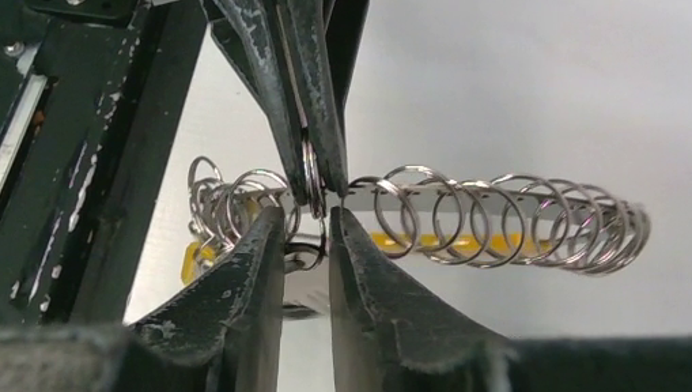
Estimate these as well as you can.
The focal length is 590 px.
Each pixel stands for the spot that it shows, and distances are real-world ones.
<question>Quick check: how far is pixel 214,385 from pixel 386,31?</question>
<answer>14.6 inches.</answer>
<question>Say the depth of pixel 10,311.</question>
<answer>11.8 inches.</answer>
<question>is the camera less than 20 inches away from pixel 195,129</question>
<answer>Yes.</answer>
<question>Check: pixel 214,385 nearer than 2.7 inches to camera?</question>
<answer>Yes.</answer>
<question>Is pixel 386,31 farther from the camera than pixel 71,268, or is it the other way around?</question>
<answer>Pixel 386,31.</answer>
<question>whether pixel 306,345 is farther from the viewer than pixel 552,146</question>
<answer>No.</answer>
